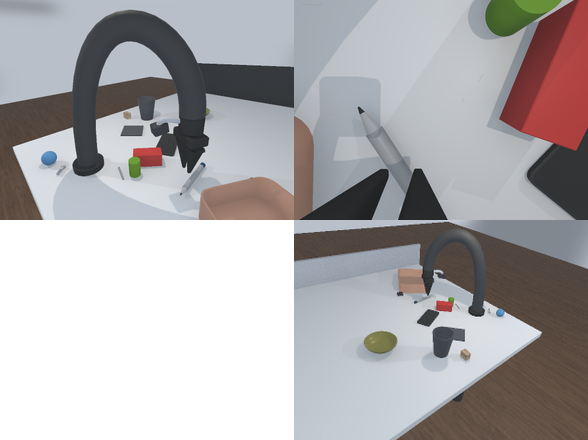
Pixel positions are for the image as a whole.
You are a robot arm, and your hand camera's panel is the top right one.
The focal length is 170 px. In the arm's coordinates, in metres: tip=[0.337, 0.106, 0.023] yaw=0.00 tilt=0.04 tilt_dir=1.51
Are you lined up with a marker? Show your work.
Marker: pixel (387, 151)
Spot straight below the gripper: (410, 151)
Gap right in the picture ≈ -0.016 m
Gap up in the picture ≈ 0.006 m
Picture right, in the arm's axes = (cos(yaw), sin(yaw)) = (cos(0.00), sin(0.00)) = (1.000, 0.000)
Picture up, in the arm's axes = (-sin(yaw), cos(yaw)) = (0.000, 1.000)
Move = gap right × picture right + gap up × picture up = -0.016 × (1.000, 0.000) + 0.006 × (0.000, 1.000) = (-0.016, 0.006) m
Goal = tip + move = (0.337, 0.106) + (-0.016, 0.006) = (0.321, 0.112) m
Distance to move = √((-0.016)² + 0.006²) = 0.017 m
Lined up (within 0.02 m)? 0.017 < 0.02, so yes
